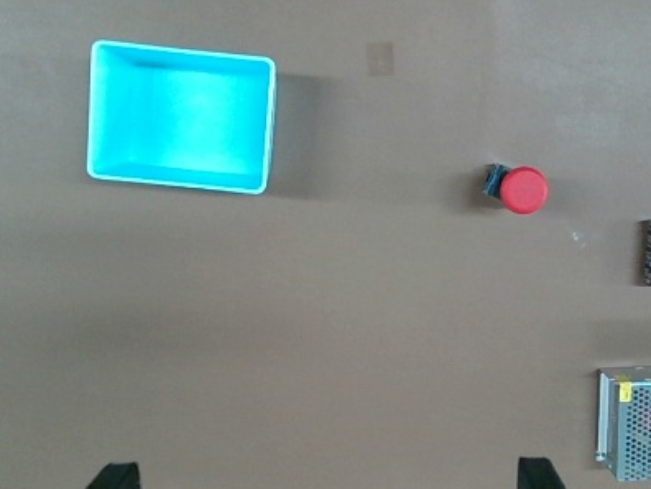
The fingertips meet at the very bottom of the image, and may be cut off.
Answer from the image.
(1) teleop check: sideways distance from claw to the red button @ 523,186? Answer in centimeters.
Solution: 13.1 cm to the right to line up with the red button @ 523,186.
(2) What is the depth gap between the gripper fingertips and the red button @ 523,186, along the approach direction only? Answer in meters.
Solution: About 0.359 m, forward only.
